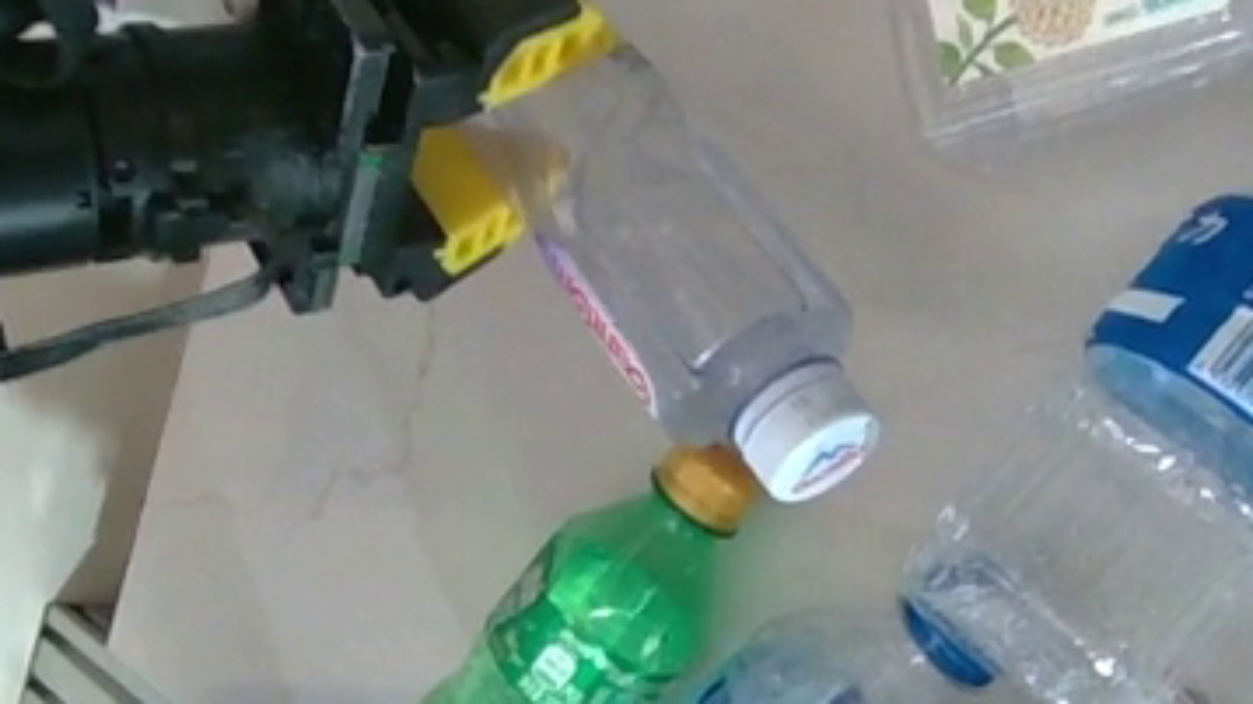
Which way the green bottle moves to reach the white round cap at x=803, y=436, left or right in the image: right.
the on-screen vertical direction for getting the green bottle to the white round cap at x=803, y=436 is up
